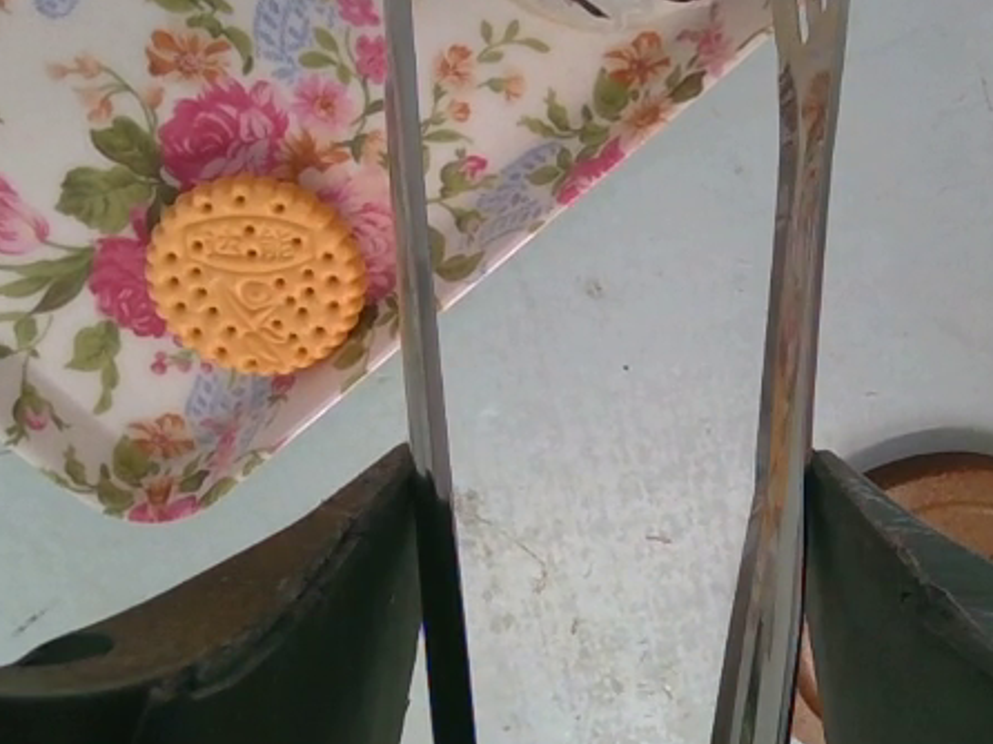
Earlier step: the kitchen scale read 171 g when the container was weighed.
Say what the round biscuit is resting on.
A floral-patterned tray.
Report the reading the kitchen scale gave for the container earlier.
The kitchen scale read 171 g.
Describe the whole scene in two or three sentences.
A round, golden-orange biscuit lies on a floral tray at the upper left, on a pale, scuffed surface. Two gripper fingers reach down through the view, and part of a round brown object shows at the right edge. Part of something clear or whitish is also visible on the tray at the top.
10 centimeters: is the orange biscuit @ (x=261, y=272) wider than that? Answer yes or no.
no
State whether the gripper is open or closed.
The gripper is open, with a wide gap between its fingers.
